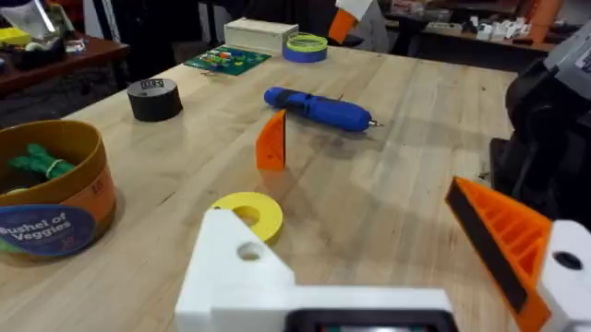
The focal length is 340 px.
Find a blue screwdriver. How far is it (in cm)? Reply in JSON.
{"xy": [337, 113], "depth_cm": 55.6}
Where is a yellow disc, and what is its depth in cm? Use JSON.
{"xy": [257, 208], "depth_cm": 39.3}
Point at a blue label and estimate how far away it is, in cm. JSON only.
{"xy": [46, 230], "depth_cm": 31.7}
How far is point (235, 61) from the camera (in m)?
0.844
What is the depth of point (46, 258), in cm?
35.0
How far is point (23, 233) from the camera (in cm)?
30.9
